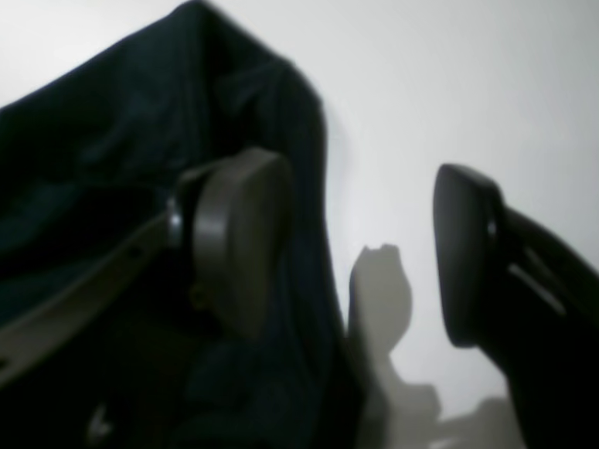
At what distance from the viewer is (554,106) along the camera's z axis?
189mm

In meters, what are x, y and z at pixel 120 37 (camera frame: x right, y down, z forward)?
(-0.098, -0.103, 0.244)

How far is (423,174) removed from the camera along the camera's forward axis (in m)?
0.199

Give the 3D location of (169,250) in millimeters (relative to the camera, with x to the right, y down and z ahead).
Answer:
(-24, 5, 84)

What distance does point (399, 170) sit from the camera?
0.202m

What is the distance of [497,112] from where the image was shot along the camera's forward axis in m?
0.195

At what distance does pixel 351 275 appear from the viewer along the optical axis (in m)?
0.200

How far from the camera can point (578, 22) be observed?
0.627 ft

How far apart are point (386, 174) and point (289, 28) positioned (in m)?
0.094

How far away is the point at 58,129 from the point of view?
8.99 inches

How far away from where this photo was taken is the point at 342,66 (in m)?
0.215

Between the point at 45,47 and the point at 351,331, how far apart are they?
0.231m

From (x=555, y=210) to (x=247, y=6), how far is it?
0.189 meters

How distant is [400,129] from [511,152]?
54mm

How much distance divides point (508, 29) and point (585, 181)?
0.275 feet

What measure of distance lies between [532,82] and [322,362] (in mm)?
164

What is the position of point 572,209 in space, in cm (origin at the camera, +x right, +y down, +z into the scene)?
(12.6, -0.7, 18.3)

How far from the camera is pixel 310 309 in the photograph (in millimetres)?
193
